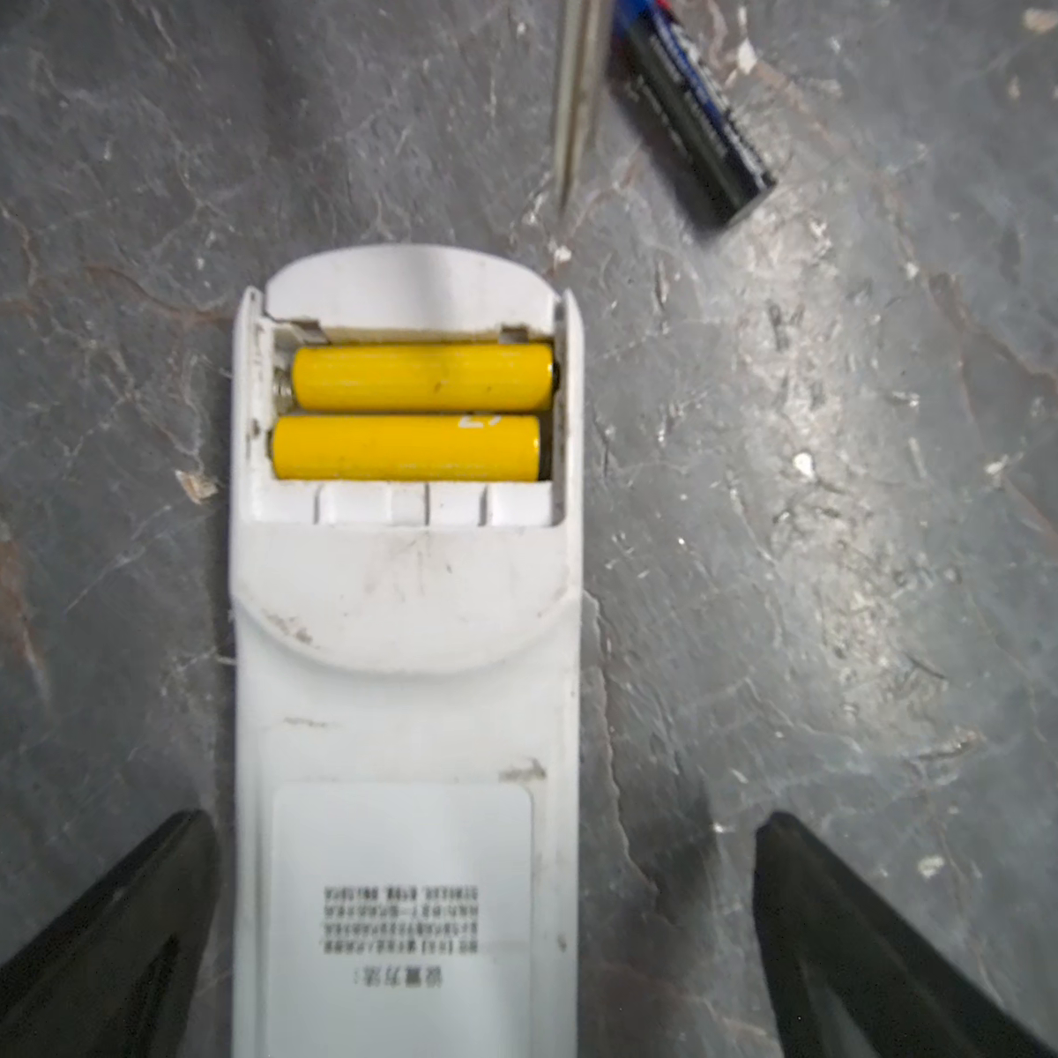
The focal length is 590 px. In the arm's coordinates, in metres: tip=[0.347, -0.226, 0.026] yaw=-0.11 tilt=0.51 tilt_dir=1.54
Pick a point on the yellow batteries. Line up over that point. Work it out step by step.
Yellow batteries: pixel (419, 377)
Going straight down, the gripper lands at: (474, 853)
Offset right in the image ≈ -0.009 m
Offset up in the image ≈ 0.071 m
Image right, in the arm's axes = (cos(yaw), sin(yaw)) = (cos(-0.11), sin(-0.11)) = (0.994, -0.110)
Image up, in the arm's axes = (-sin(yaw), cos(yaw)) = (0.110, 0.994)
Move = offset right × image right + offset up × image up = -0.009 × (0.994, -0.110) + 0.071 × (0.110, 0.994) = (-0.001, 0.072) m
Target = tip + move = (0.347, -0.226) + (-0.001, 0.072) = (0.346, -0.154) m
Distance to move = √((-0.001)² + 0.072²) = 0.072 m
Lined up already (within 0.02 m)? 0.072 ≥ 0.02, so no
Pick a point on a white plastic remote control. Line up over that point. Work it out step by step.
White plastic remote control: pixel (406, 697)
Going straight down, the gripper lands at: (474, 853)
Offset right in the image ≈ -0.011 m
Offset up in the image ≈ 0.024 m
Image right, in the arm's axes = (cos(yaw), sin(yaw)) = (cos(-0.11), sin(-0.11)) = (0.994, -0.110)
Image up, in the arm's axes = (-sin(yaw), cos(yaw)) = (0.110, 0.994)
Move = offset right × image right + offset up × image up = -0.011 × (0.994, -0.110) + 0.024 × (0.110, 0.994) = (-0.008, 0.025) m
Target = tip + move = (0.347, -0.226) + (-0.008, 0.025) = (0.339, -0.201) m
Distance to move = √((-0.008)² + 0.025²) = 0.026 m
Lined up already (within 0.02 m)? 0.026 ≥ 0.02, so no
